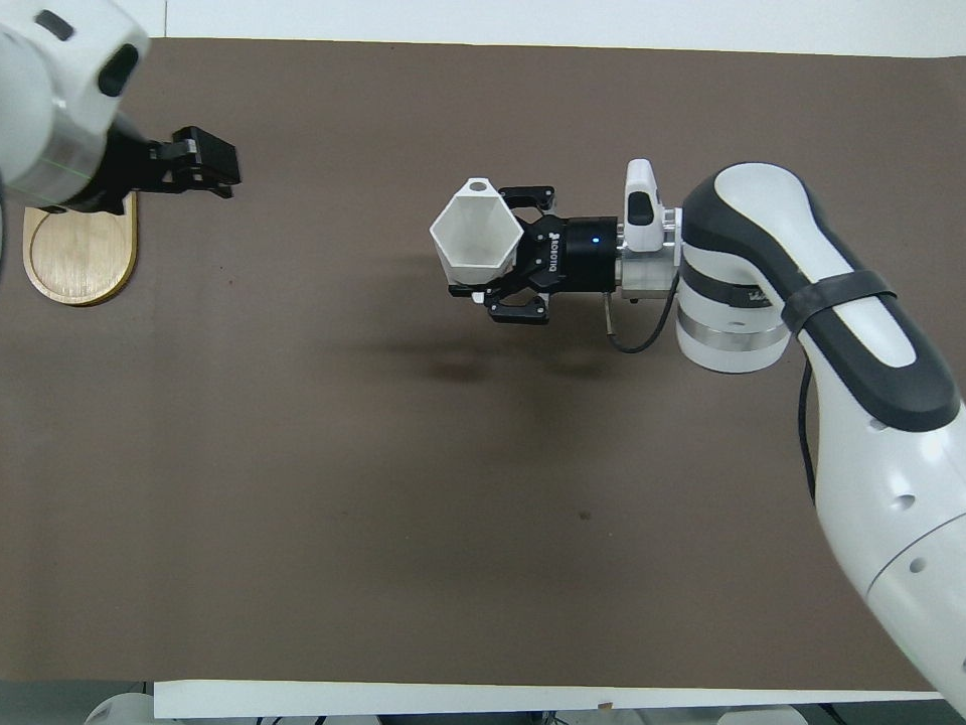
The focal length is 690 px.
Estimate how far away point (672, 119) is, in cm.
88.2
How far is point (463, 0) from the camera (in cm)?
88.9
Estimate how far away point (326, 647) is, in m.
0.819
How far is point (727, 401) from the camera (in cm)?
84.9
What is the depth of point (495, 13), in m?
0.890
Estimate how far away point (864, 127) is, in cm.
88.1
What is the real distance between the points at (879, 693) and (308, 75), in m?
1.035
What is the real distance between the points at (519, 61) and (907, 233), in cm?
54.2
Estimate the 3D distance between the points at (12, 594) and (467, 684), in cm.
54.9
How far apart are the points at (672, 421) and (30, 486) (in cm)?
78.4
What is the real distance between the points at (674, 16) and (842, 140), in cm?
26.9
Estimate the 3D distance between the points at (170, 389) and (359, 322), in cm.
24.5
